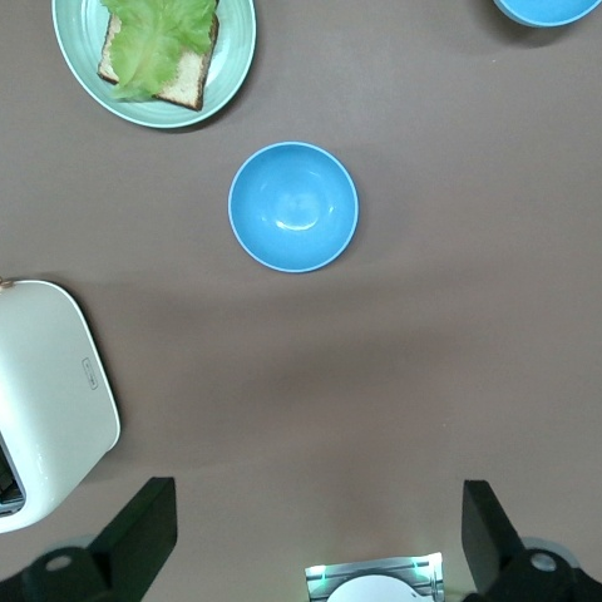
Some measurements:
Is the breadth of the blue bowl at (294,207) smaller than 300 mm? Yes
